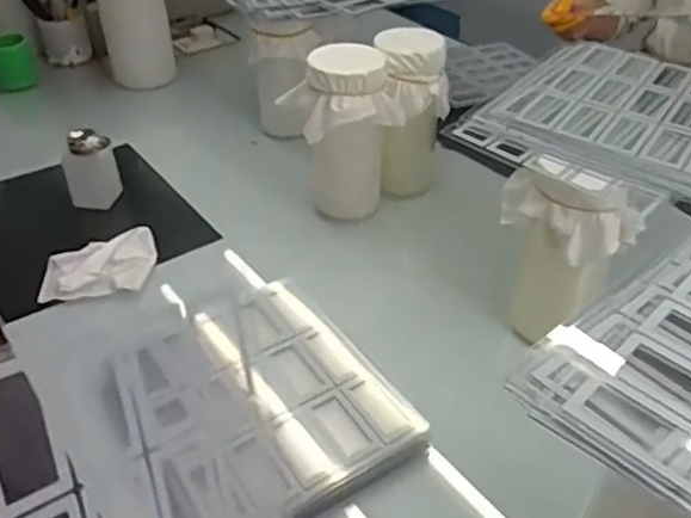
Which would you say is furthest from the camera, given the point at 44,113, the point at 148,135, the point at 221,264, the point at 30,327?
the point at 44,113

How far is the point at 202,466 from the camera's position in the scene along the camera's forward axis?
603 mm

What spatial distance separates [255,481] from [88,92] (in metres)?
0.989

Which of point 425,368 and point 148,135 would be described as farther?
point 148,135

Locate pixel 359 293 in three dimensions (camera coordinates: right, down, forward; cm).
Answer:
(2.2, 5.2, 103.3)

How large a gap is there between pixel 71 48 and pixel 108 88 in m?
0.164

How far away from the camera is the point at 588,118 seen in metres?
0.705

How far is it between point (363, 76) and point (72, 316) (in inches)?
17.14

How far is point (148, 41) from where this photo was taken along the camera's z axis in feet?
4.192

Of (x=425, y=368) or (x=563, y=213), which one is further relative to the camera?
(x=425, y=368)

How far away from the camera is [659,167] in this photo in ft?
2.084

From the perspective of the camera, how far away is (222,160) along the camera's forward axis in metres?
1.097

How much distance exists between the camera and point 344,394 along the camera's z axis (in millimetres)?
676

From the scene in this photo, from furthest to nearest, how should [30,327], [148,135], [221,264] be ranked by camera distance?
[148,135], [221,264], [30,327]

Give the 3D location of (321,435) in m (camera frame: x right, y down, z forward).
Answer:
(-0.022, 0.165, 0.635)

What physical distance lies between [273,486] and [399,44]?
1.894 feet

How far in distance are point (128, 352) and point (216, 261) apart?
220 mm

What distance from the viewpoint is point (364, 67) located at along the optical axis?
0.857 metres

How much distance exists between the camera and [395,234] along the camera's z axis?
103.2 cm

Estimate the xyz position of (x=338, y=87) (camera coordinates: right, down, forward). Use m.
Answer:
(-0.009, -0.209, 0.825)

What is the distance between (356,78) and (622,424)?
1.870ft

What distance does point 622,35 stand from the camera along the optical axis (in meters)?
1.340

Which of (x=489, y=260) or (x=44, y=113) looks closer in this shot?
(x=489, y=260)
